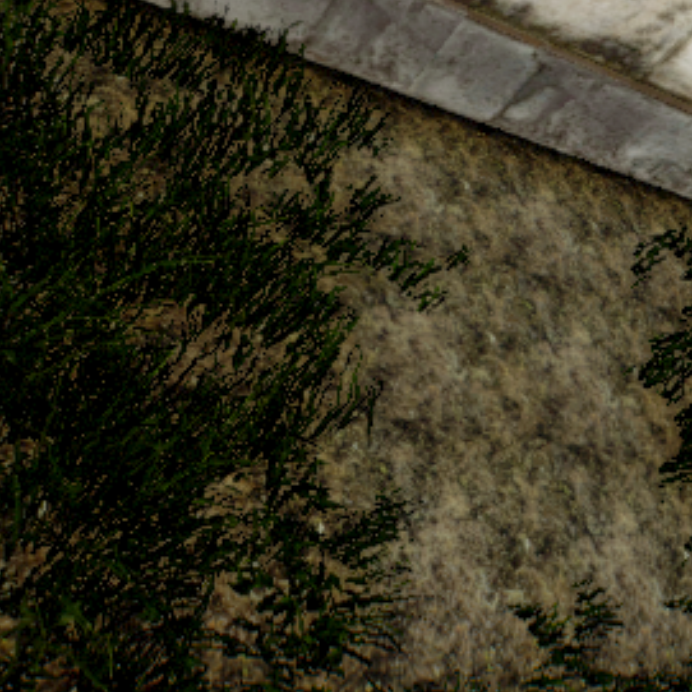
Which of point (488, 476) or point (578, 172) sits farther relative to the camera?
point (578, 172)

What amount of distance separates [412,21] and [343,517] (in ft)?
8.02

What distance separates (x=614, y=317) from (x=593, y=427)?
0.82 meters

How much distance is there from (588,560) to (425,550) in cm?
88

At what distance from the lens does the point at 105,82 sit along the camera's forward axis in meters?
3.74

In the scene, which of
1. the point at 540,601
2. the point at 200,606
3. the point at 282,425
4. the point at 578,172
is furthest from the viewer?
the point at 578,172

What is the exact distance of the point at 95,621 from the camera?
270 cm

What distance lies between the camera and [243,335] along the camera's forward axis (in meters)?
3.23

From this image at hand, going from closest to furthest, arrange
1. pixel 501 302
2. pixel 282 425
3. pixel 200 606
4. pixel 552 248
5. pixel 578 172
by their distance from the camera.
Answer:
pixel 200 606
pixel 282 425
pixel 501 302
pixel 552 248
pixel 578 172

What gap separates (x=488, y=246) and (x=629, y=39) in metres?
1.40

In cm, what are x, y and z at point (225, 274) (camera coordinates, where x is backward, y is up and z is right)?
(-333, 31, -47)

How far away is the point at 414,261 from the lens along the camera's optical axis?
3.80 meters

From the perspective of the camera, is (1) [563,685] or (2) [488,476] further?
(2) [488,476]

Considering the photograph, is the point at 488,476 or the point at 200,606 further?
the point at 488,476

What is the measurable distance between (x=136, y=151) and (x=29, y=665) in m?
1.91

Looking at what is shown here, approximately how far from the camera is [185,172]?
340 centimetres

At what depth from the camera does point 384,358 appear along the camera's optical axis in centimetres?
382

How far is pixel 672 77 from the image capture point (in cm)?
449

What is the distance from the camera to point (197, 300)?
3.30 m

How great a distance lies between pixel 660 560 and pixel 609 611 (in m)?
0.67

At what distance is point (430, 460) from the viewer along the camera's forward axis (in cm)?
370

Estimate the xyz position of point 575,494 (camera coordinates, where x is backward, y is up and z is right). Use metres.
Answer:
(-4.01, -0.67, 1.11)

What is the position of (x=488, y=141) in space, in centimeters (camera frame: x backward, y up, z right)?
(-496, 130, 91)
